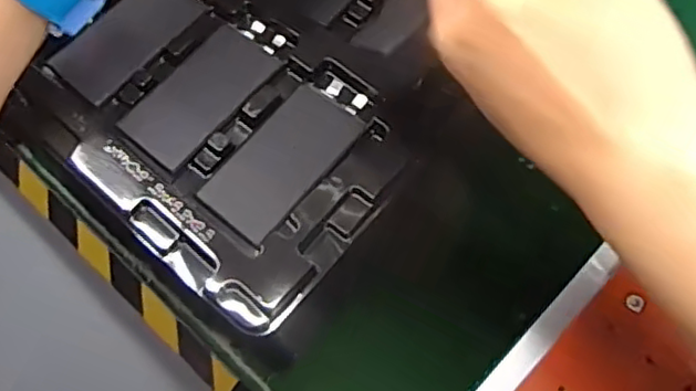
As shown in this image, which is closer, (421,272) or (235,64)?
(235,64)

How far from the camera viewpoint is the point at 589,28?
0.740ft

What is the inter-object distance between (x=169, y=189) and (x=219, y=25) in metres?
0.101

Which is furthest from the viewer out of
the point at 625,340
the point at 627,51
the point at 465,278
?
the point at 465,278

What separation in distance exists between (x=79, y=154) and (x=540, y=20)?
23.1cm

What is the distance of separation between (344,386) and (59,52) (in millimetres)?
261

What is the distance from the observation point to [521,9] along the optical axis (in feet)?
0.752

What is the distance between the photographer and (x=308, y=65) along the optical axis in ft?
1.208

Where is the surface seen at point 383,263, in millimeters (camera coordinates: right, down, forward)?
(21, 42, 444)

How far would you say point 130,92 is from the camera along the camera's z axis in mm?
362

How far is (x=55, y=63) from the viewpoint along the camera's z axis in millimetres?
370

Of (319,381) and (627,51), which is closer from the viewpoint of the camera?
(627,51)

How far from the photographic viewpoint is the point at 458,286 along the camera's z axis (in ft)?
1.440

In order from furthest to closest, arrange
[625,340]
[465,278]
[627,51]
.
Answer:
[465,278]
[625,340]
[627,51]

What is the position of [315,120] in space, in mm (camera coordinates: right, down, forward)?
(-17, -39, 357)

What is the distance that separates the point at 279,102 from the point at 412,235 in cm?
13.4

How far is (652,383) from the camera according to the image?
0.337m

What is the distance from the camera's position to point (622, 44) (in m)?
0.226

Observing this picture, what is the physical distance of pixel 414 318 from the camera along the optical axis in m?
0.443

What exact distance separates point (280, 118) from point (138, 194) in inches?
3.20

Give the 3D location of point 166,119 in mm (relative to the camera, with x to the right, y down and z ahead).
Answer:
(-95, -40, 357)
